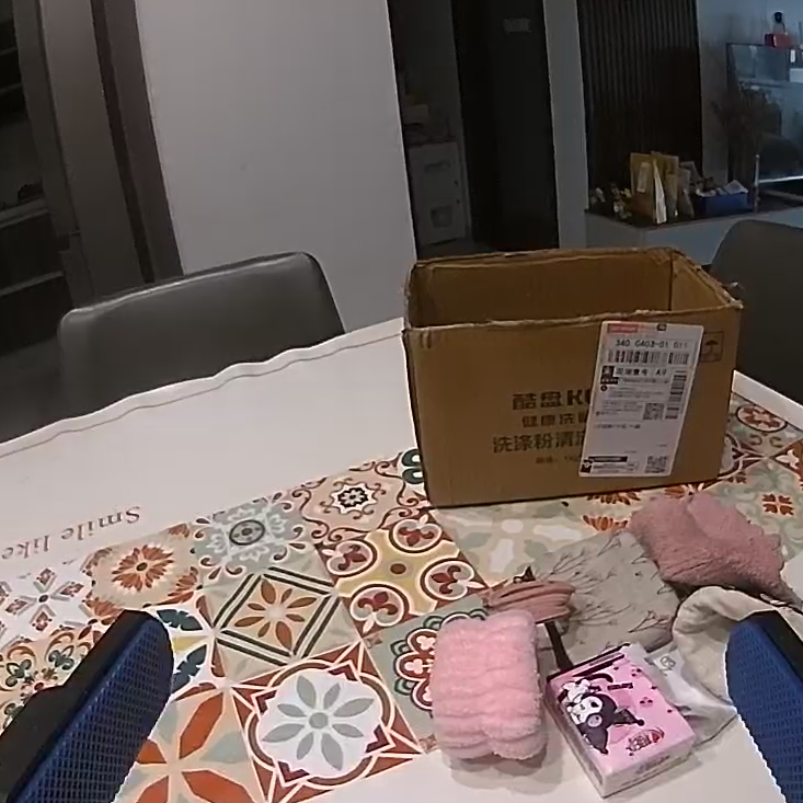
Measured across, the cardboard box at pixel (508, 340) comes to 0.228 m.
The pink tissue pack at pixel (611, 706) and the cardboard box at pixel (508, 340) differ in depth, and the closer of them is the pink tissue pack.
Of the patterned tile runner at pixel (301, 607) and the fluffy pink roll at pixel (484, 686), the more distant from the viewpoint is the patterned tile runner.
